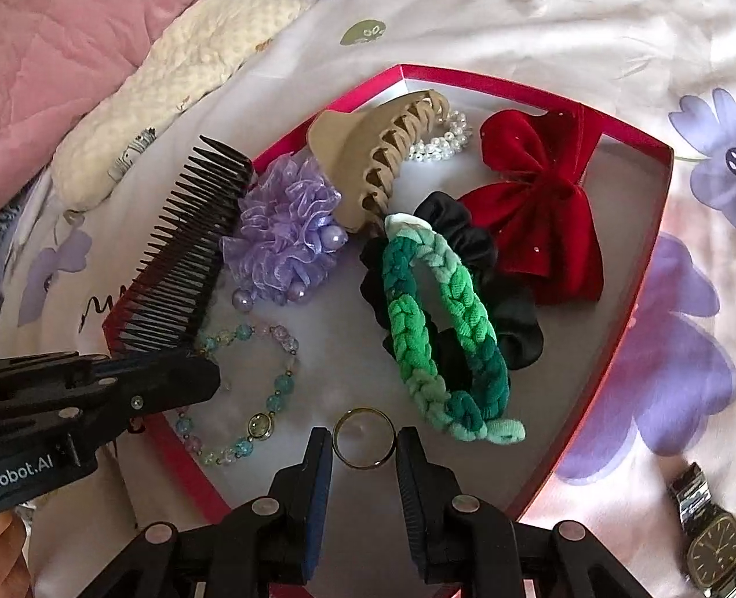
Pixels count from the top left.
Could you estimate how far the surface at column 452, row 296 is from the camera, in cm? around 11.9 cm
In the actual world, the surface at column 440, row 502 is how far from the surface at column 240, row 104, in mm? around 391 mm
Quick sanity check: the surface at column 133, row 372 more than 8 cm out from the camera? yes
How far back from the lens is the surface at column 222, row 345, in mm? around 165 mm
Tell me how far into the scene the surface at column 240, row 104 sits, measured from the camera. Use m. around 0.325 m
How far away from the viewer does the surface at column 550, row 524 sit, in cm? around 9.8 cm
